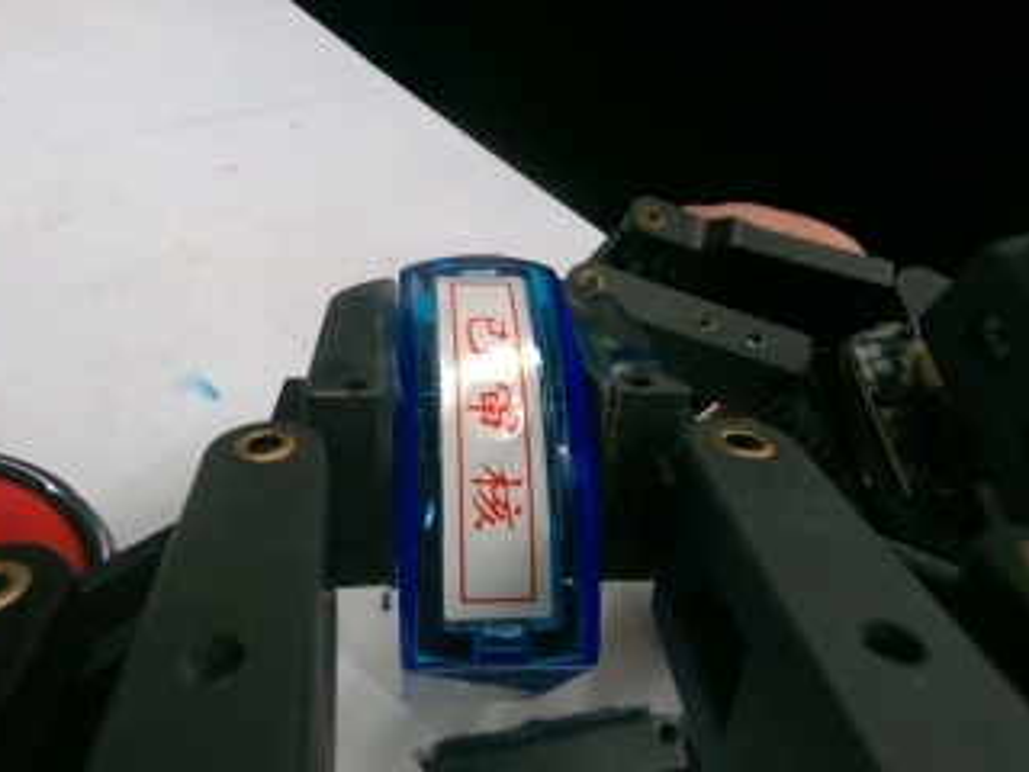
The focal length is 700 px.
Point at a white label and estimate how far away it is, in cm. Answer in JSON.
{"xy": [493, 474], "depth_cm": 8.7}
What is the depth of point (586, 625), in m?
0.09
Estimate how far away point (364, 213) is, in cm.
34.0
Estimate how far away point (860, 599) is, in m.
0.06
